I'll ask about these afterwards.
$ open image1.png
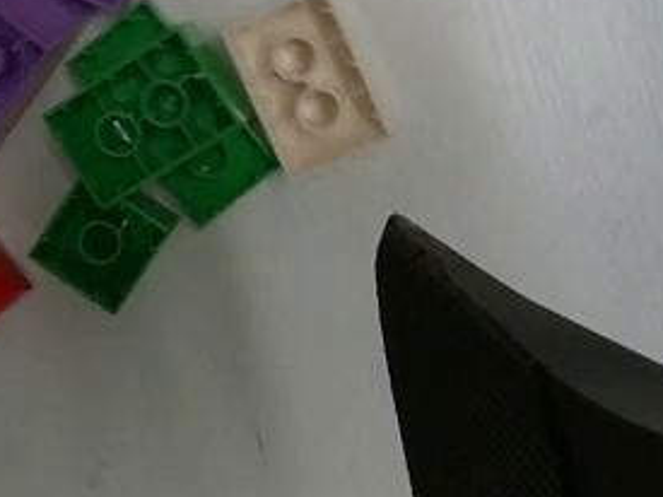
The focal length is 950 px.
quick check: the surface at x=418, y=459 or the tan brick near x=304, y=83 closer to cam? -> The surface at x=418, y=459
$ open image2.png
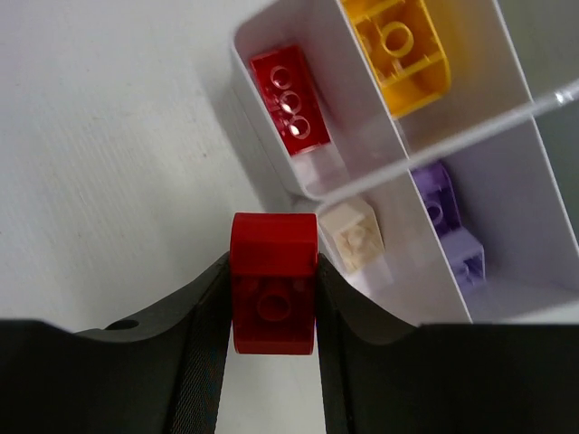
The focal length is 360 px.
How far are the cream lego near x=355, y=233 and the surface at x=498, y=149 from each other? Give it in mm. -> 95 mm
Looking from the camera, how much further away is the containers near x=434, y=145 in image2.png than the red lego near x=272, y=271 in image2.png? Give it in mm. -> 35 mm
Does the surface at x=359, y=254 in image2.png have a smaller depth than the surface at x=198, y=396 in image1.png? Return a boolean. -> True
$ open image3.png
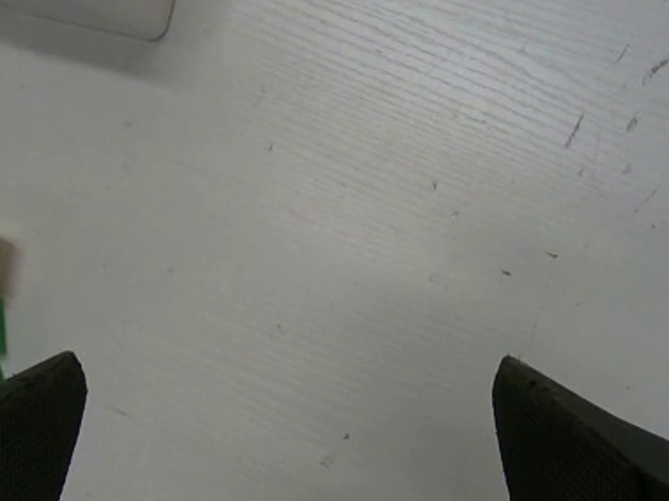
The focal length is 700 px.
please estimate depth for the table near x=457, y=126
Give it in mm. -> 326 mm
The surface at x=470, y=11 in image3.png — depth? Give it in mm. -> 325 mm
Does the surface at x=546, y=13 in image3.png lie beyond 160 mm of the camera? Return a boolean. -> True
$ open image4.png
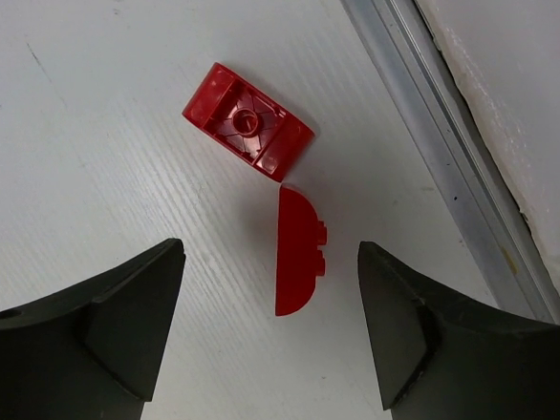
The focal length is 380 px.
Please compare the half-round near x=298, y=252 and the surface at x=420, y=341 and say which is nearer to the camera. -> The surface at x=420, y=341
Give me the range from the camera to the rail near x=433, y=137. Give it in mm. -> 200 mm
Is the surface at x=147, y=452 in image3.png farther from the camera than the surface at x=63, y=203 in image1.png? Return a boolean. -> True
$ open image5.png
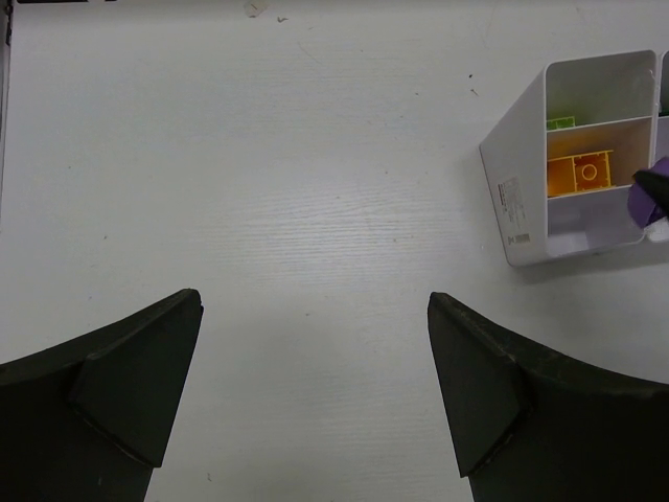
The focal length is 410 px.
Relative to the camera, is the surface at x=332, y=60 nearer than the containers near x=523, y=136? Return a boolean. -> False
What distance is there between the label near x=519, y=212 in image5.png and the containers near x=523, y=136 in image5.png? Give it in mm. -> 69 mm
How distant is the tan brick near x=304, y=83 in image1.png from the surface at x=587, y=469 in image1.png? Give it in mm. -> 196 mm
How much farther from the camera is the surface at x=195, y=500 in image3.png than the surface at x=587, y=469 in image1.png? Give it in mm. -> 271 mm
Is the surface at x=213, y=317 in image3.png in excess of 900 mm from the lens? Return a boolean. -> False
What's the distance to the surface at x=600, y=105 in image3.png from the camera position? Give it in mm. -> 314 mm
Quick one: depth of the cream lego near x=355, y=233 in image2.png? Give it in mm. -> 232 mm
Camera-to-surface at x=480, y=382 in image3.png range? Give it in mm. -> 323 mm
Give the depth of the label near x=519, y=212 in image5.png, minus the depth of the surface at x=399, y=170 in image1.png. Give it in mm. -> 91 mm
